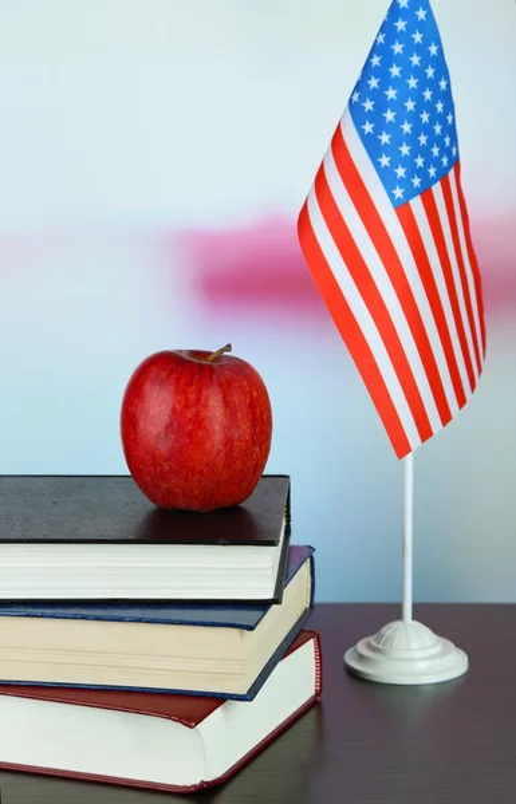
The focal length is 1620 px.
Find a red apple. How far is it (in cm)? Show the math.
Location: (196, 429)
Edges: (189, 351), (203, 509)
Span in the image = √((203 - 189)² + (509 - 351)²) = 159 px
Real span ≈ 7.9 cm
Depth = focal length · real span / span in the image = 1620 · 7.9 / 159 = 80.5 cm
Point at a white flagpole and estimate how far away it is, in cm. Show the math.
Location: (406, 633)
Edges: (404, 684), (412, 453)
Span in the image = √((412 - 404)² + (684 - 453)²) = 231 px
Real span ≈ 12.5 cm
Depth = focal length · real span / span in the image = 1620 · 12.5 / 231 = 87.7 cm
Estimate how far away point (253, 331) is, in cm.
107.0
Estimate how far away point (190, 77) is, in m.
1.059
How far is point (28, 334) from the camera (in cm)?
108.1
